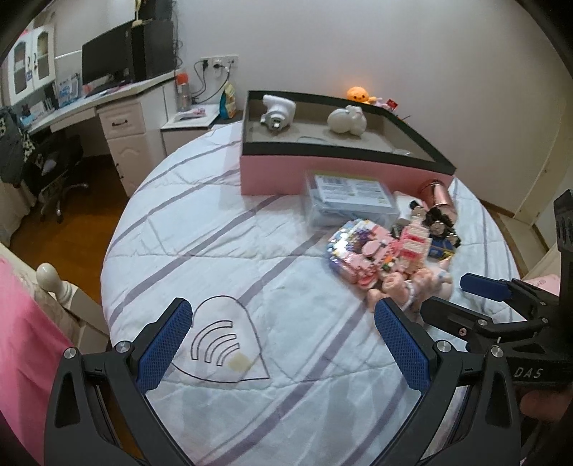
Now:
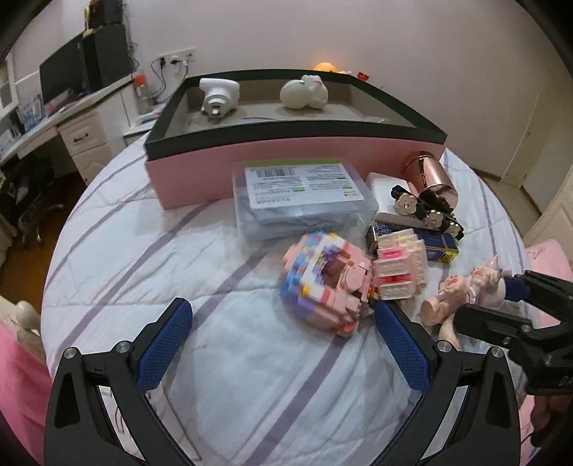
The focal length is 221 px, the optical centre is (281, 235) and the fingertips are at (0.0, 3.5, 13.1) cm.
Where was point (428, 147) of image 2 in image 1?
[440, 177]
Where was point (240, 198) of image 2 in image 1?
[313, 193]
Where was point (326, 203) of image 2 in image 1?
[367, 205]
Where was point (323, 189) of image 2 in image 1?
[365, 196]
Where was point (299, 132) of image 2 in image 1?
[350, 155]
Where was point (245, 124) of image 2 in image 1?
[314, 143]
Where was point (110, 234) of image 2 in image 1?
[193, 206]
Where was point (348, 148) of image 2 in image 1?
[383, 171]
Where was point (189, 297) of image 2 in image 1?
[267, 257]
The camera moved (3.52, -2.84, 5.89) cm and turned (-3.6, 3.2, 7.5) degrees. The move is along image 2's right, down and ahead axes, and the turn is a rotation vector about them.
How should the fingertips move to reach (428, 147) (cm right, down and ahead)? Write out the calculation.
Match in image 1: (440, 177)
Lens distortion: too large to triangulate
Depth by eye ≈ 17.3 cm
Right of the camera ≈ 14.8 cm
Down from the camera ≈ -8.9 cm
Offset = (right, down, depth) - fingertips = (14.8, -8.9, 17.3) - (0.0, 3.5, 13.1) = (14.8, -12.4, 4.2) cm
Between the fingers? no
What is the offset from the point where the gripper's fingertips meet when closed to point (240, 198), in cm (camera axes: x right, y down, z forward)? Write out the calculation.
Match in image 1: (313, 193)
Lens distortion: small
Corrected for the turn = (313, 193) rotated by (3.6, -3.2, -7.5) degrees = (294, 176)
Shift in x = 294 - 240 = 54 px
Pixels from centre = 294 - 281 = 13 px
Depth = (focal length · move right - pixels from centre · move ahead) / shift = (221 · 3.52 - 13 · 5.89) / 54 = (777.92 - 76.57) / 54 = 701.35 / 54 = 13.0 cm
Right of the camera = (x - centre x) · depth / focal length = (240 - 281) · 13.0 / 221 = -2.4 cm
Down from the camera = (y - centre y) · depth / focal length = (198 - 235) · 13.0 / 221 = -2.2 cm
Offset = (right, down, depth) - fingertips = (-2.4, -2.2, 13.0) - (0.0, 3.5, 13.1) = (-2.4, -5.7, -0.1) cm
Between the fingers? no
